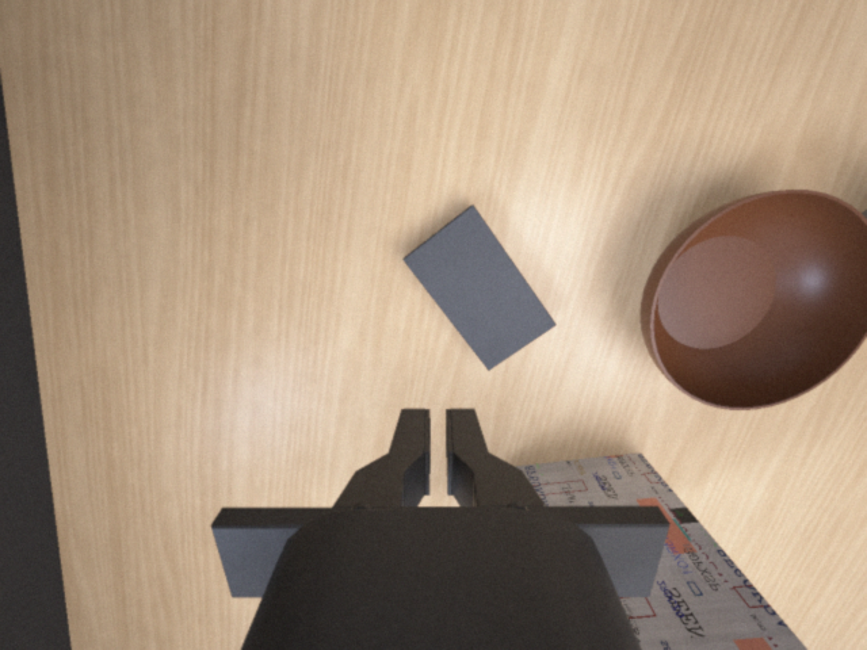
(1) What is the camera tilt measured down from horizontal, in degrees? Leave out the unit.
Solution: 74
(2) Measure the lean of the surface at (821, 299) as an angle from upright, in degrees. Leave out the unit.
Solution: 37
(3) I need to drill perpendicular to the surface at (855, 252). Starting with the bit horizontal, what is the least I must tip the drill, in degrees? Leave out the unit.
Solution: 13
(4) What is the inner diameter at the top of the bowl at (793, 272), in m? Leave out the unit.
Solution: 0.143
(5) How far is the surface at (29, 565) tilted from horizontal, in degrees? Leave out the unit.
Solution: 90
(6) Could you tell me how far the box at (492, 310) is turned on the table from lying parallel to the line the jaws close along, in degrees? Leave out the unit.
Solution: 53
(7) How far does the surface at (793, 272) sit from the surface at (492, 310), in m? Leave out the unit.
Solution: 0.223
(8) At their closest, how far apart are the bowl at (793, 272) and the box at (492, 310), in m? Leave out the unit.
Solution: 0.056
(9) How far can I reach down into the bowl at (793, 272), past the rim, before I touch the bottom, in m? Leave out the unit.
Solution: 0.046
